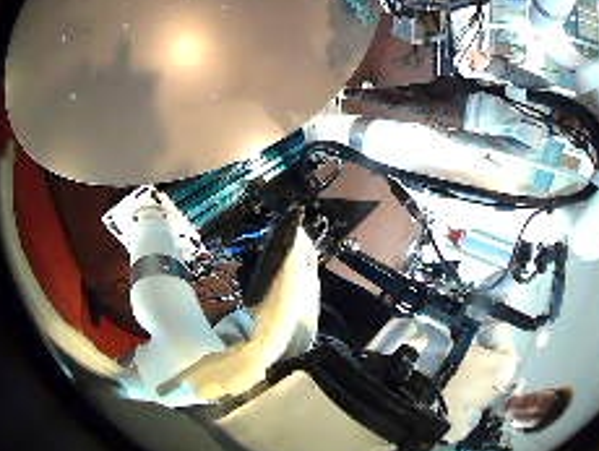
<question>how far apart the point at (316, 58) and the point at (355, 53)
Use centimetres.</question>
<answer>11.7 centimeters.</answer>
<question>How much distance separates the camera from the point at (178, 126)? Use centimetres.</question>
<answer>23.9 centimeters.</answer>
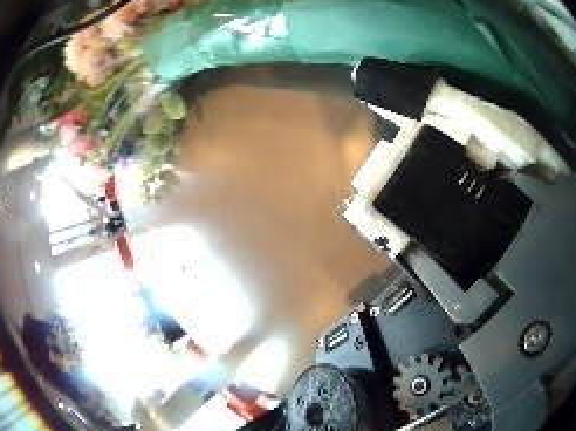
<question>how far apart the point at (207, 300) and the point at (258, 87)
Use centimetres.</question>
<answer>24.0 centimeters.</answer>
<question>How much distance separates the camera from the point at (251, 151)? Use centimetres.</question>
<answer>10.7 centimeters.</answer>
